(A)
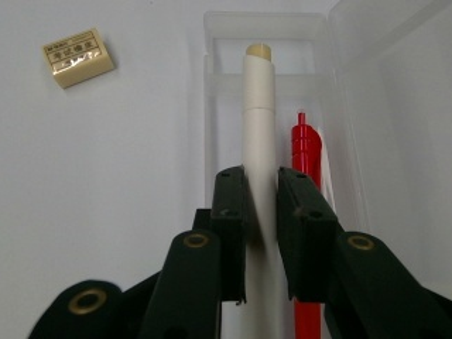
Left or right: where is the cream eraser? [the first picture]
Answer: Left
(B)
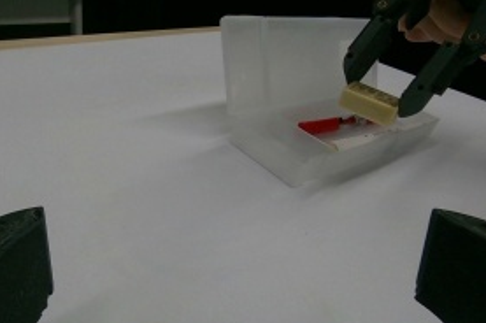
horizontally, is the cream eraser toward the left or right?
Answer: Right
